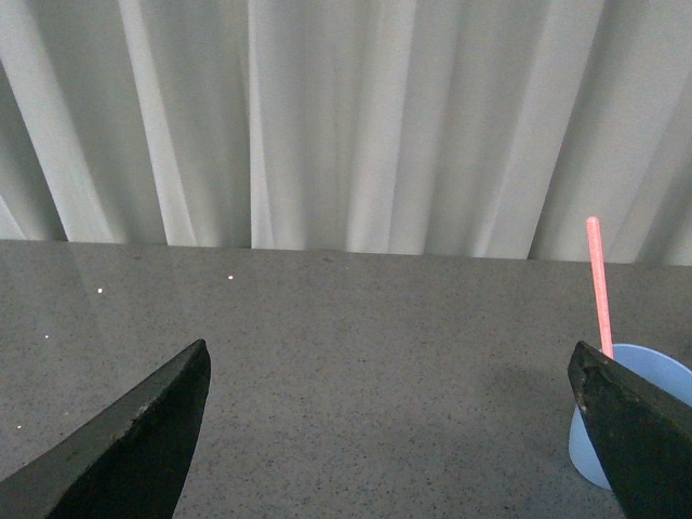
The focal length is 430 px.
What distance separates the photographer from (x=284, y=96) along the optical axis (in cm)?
54.3

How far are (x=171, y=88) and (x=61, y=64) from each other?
140 millimetres

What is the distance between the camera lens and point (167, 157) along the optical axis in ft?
1.909

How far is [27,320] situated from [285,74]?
433 mm

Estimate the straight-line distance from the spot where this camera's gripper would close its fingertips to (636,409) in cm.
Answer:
5.1

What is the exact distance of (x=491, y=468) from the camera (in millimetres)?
365

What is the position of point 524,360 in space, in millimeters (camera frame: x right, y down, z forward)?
(201, 106, 481)

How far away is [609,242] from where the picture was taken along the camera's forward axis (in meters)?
0.658

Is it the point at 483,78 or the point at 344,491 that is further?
the point at 483,78

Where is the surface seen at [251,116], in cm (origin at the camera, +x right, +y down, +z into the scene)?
(-12.0, -19.0, 54.7)

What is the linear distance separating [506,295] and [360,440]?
31.3cm

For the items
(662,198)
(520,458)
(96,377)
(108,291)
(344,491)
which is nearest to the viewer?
(344,491)

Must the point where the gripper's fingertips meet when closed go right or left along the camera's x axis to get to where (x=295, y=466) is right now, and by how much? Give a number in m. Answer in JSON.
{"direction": "left", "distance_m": 0.051}

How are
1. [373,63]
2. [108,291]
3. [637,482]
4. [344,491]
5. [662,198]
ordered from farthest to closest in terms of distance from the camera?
[662,198] → [108,291] → [373,63] → [344,491] → [637,482]

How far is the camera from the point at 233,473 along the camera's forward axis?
35.7 cm

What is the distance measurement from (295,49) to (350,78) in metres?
0.084

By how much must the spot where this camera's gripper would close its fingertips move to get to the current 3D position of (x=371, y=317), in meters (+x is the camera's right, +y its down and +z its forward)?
(0.024, 0.043, 0.439)

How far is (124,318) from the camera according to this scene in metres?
0.525

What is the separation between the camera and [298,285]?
0.597m

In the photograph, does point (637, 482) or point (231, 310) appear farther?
point (231, 310)

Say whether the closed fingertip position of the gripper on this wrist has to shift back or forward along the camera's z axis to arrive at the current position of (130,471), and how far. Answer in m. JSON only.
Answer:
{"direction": "back", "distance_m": 0.033}

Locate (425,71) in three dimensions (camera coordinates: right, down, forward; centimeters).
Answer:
(9.8, -23.6, 52.4)

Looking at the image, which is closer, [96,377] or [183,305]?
[96,377]

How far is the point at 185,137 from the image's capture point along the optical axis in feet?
1.893

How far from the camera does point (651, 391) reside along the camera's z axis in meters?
0.080

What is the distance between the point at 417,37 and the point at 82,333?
0.522 metres

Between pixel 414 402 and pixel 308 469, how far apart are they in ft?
0.405
